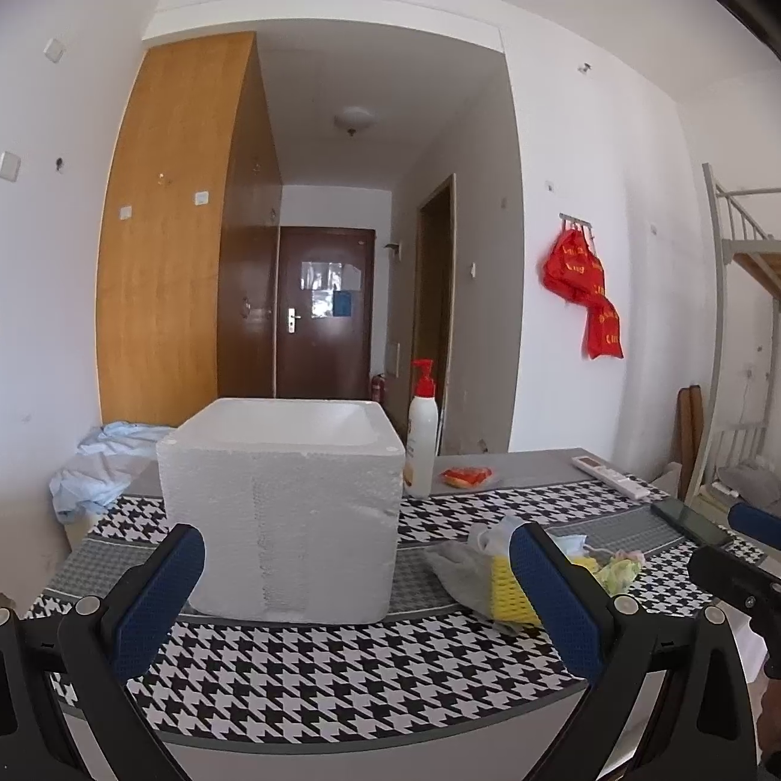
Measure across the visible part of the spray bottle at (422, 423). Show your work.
True size: about 19.9 cm
Edge pixels: (417, 496), (428, 359)
Apparent size = sqrt((428 - 417)^2 + (496 - 359)^2) = 137 px
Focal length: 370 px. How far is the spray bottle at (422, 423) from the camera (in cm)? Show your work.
Distance = focal length * true size / apparent size = 370 * 19.9 / 137 = 53.7 cm
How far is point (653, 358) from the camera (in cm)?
158.0
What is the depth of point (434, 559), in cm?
34.7
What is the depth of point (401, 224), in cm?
332.7
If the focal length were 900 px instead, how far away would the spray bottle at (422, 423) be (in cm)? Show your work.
Distance = focal length * true size / apparent size = 900 * 19.9 / 137 = 130.7 cm
